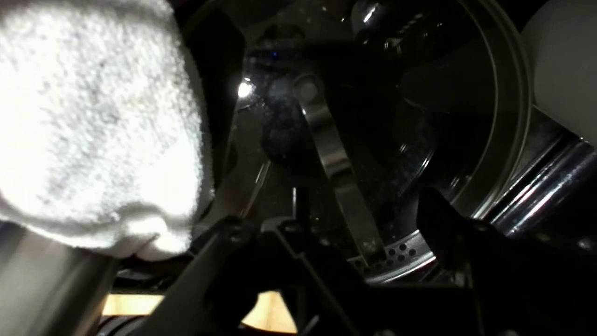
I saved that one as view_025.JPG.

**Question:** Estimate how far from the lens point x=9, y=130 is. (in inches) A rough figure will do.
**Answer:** About 4 inches

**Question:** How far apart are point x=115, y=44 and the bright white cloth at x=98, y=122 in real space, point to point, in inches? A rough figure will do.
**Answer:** About 1 inch

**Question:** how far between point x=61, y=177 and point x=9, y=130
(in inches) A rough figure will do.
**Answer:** About 1 inch

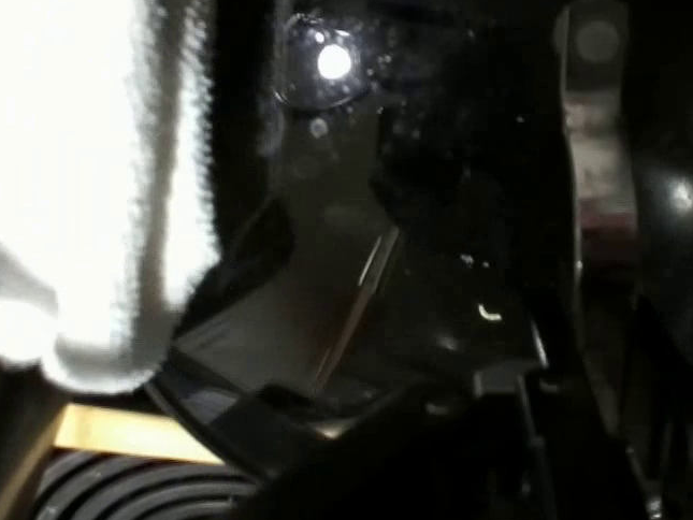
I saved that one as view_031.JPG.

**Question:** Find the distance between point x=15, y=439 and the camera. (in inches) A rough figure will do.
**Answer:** About 8 inches

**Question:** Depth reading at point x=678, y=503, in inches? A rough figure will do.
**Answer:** About 5 inches

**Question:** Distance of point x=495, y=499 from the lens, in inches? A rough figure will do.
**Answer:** About 5 inches

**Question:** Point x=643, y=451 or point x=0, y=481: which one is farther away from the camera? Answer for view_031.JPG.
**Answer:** Point x=0, y=481

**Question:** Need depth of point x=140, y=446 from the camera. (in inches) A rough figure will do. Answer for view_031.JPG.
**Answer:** About 12 inches

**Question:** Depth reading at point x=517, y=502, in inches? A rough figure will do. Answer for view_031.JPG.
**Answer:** About 5 inches

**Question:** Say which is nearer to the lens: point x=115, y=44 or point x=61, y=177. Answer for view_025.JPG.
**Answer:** Point x=115, y=44

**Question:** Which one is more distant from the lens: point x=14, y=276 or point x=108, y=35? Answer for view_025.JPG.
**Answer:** Point x=14, y=276

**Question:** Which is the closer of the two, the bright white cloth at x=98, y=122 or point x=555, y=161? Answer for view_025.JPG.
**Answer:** The bright white cloth at x=98, y=122

